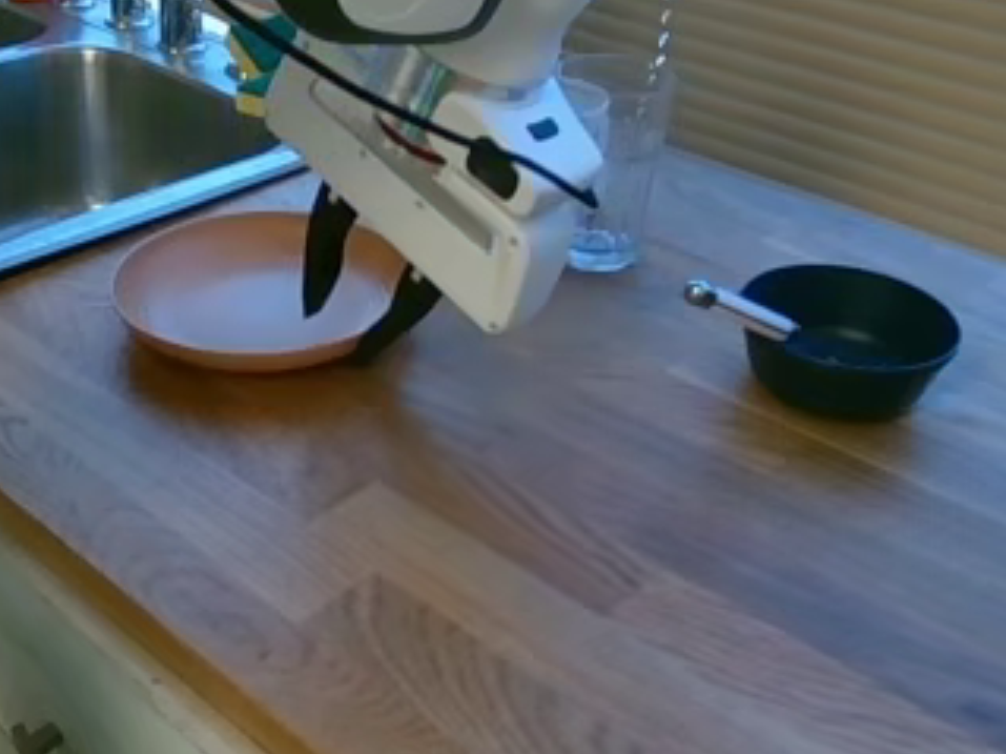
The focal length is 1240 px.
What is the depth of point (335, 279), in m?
0.750
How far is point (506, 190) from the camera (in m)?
0.592
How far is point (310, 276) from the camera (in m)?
0.740
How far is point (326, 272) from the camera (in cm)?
73.5
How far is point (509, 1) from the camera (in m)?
0.550
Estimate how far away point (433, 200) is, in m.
0.647
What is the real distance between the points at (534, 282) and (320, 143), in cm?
15.3
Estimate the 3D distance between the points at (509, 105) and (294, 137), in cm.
15.2
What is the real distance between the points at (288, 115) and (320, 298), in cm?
11.6
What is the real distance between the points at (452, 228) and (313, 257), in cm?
11.9
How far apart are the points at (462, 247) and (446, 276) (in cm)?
2.1
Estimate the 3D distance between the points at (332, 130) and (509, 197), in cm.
13.1
